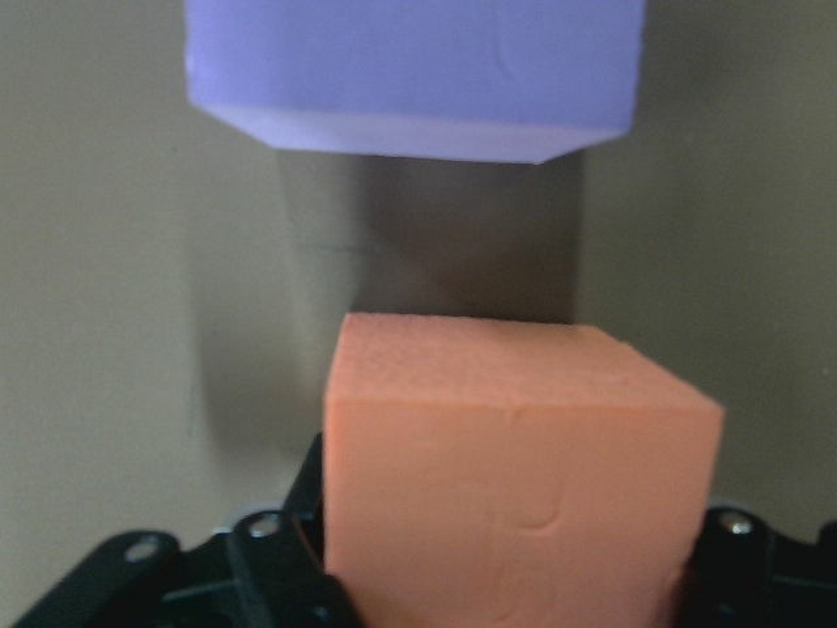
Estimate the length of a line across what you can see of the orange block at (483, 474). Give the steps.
Real size ≈ 6.1 cm
Edges: (324, 469), (709, 482)
Size in the image = √((709 - 324)² + (482 - 469)²) = 385 px
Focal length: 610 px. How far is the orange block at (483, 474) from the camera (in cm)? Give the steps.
Distance from the camera = focal length × real size / size in the image = 610 × 6.1 / 385 = 9.7 cm
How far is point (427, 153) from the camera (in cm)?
13.4
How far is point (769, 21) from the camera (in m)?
0.141
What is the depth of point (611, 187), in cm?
14.6
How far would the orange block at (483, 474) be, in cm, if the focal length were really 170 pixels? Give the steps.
Distance from the camera = focal length × real size / size in the image = 170 × 6.1 / 385 = 2.7 cm
